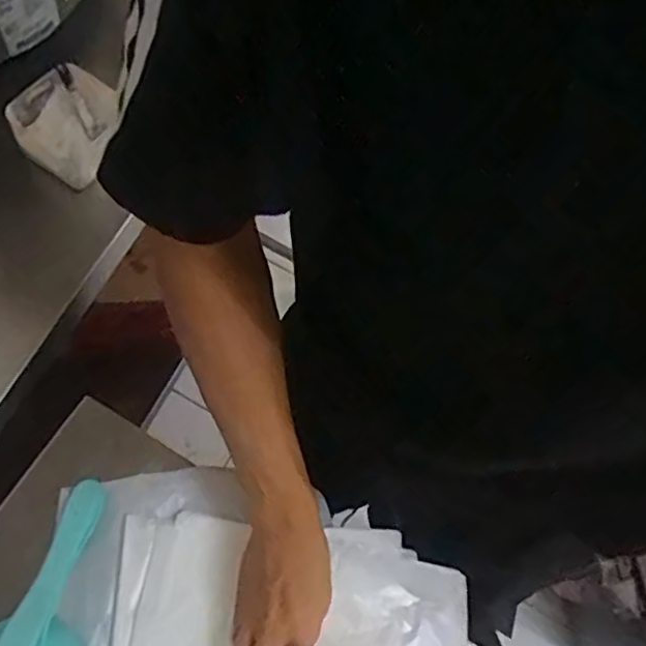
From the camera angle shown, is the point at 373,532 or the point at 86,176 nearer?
the point at 373,532

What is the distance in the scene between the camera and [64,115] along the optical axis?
668mm

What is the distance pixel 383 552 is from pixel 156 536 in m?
0.193

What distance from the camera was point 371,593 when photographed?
1.785 ft

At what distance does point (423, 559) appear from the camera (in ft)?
1.846

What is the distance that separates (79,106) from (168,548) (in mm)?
454

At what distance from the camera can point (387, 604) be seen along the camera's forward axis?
1.774ft

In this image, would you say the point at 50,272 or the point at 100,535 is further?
the point at 50,272

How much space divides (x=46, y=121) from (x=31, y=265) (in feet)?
0.908

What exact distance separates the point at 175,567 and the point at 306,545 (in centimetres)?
12.6

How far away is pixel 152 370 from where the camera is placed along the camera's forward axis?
1.255 metres

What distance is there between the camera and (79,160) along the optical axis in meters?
0.668

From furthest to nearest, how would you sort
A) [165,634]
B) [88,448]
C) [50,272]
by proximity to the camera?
[50,272]
[88,448]
[165,634]

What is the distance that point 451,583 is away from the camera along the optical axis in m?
0.560

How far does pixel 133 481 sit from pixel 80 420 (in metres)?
0.083

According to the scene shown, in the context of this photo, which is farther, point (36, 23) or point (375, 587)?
point (36, 23)

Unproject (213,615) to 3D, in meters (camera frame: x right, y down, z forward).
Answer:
(-0.090, 0.243, 0.529)

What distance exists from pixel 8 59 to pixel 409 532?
635mm

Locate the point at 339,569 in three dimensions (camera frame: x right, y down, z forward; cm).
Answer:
(1.3, 20.8, 54.9)

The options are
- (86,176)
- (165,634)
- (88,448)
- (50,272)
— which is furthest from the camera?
(50,272)

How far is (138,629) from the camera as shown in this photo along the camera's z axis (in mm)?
510

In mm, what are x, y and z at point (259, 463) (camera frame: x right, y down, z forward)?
(-47, 104, 481)

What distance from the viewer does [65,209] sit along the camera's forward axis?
87.2 centimetres
